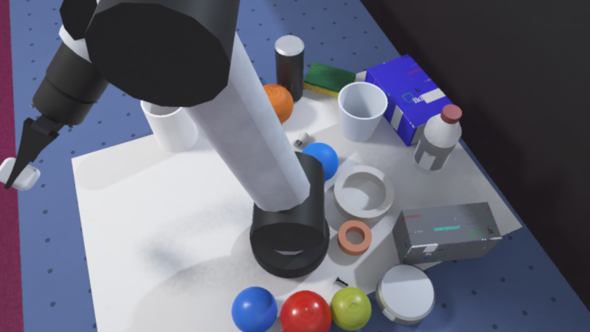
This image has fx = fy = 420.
Comparing the sponge located at (327, 79) and the bottle located at (438, 141), the smaller distance from the camera belongs to the bottle.
The z-distance from the camera to the cup located at (360, 106) is 81.2 centimeters.
The estimated depth of pixel (5, 80) from the camera is 193.7 centimeters.
Between pixel (462, 242) and pixel (353, 171), the lens is nearest to pixel (462, 242).
